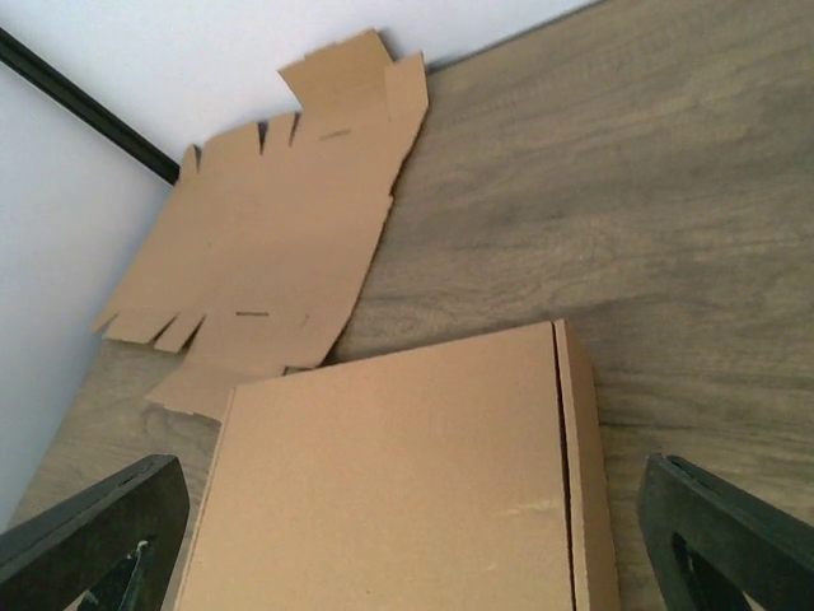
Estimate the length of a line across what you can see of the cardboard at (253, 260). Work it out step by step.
True size ≈ 46.0 cm
Endpoints: (174, 408), (375, 34)
Size in pixels = √((375 − 174)² + (408 − 34)²) = 425 px
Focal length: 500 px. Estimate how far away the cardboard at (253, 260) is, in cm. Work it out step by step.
Distance = focal length × true size / size in pixels = 500 × 46.0 / 425 = 54.1 cm
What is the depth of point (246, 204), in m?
0.673
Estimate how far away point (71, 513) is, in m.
0.071
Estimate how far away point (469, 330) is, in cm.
36.7
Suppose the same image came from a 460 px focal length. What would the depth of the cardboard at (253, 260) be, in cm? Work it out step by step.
Distance = focal length × true size / size in pixels = 460 × 46.0 / 425 = 49.8 cm
